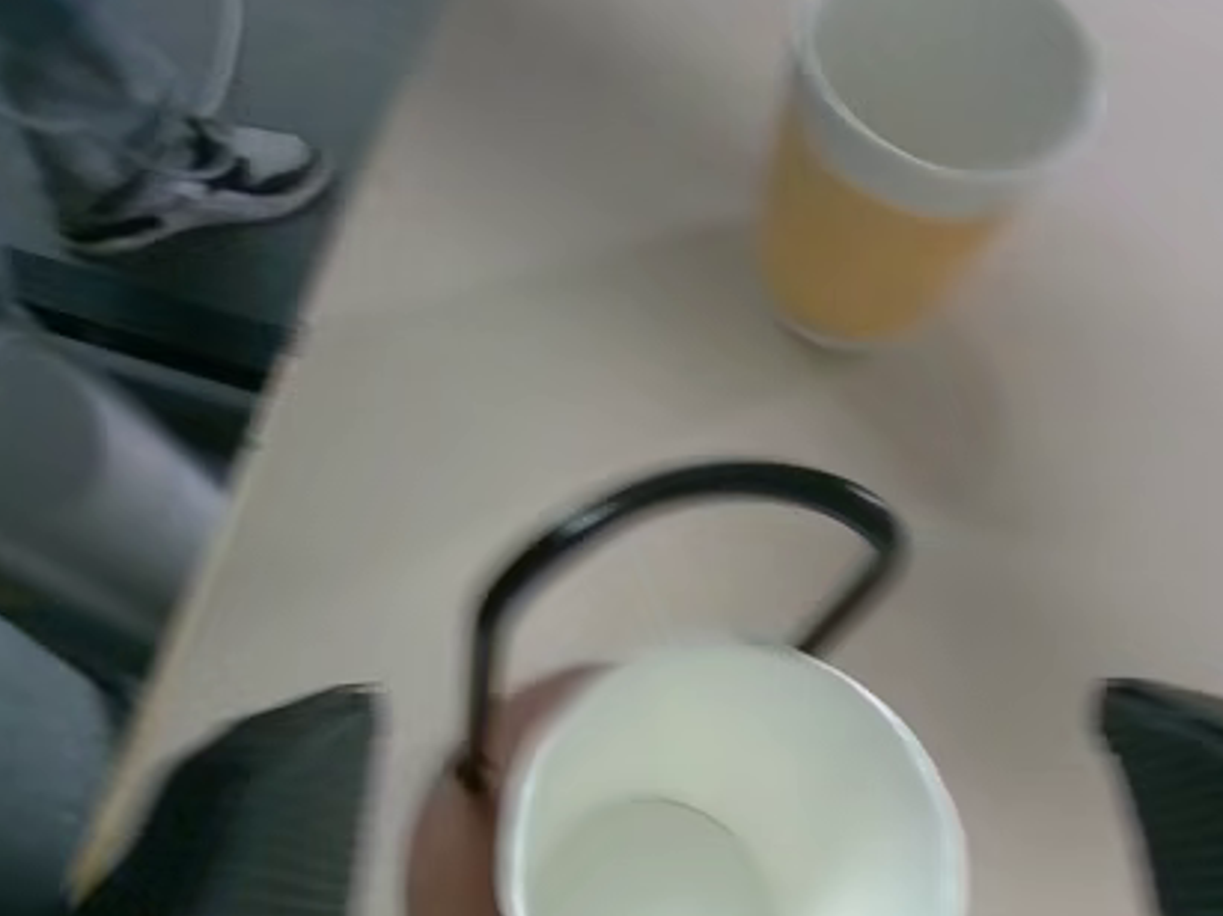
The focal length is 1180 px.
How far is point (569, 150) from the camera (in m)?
0.347
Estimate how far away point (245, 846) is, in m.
0.071
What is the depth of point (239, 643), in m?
0.277
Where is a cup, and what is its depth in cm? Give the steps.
Pixel: (944, 78)
Opposite edges: (791, 48), (998, 228)
Span in pixels = √((998 - 791)² + (228 - 48)²) = 274 px
Actual span ≈ 6.4 cm
Distance from the camera = focal length × actual span / span in pixels = 1180 × 6.4 / 274 = 27.6 cm
